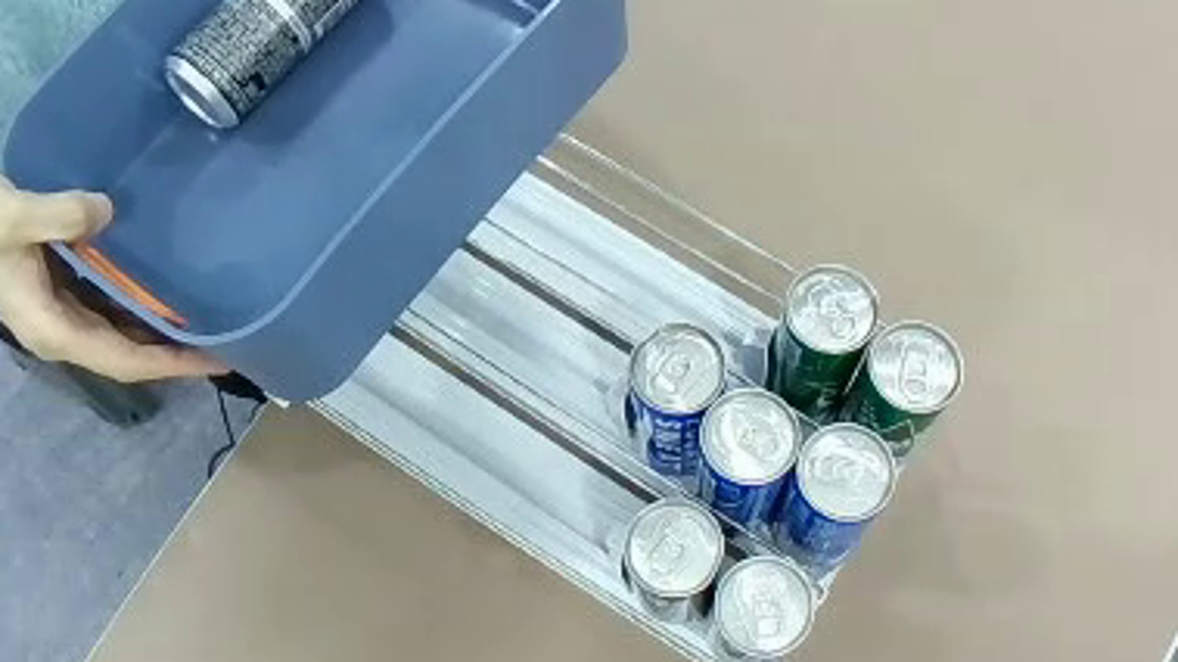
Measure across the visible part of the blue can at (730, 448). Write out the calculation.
Real span ≈ 4.7 cm
Edges: (700, 437), (787, 471)
Span in the image = sqrt((787 - 700)^2 + (471 - 437)^2) = 93 px
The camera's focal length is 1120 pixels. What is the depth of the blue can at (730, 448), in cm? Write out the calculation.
Depth = focal length * real span / span in the image = 1120 * 4.7 / 93 = 56.6 cm
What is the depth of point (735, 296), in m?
0.738
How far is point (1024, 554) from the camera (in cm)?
68.9
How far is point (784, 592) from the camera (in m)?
0.562
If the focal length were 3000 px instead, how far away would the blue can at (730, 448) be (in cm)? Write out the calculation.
Depth = focal length * real span / span in the image = 3000 * 4.7 / 93 = 151.6 cm
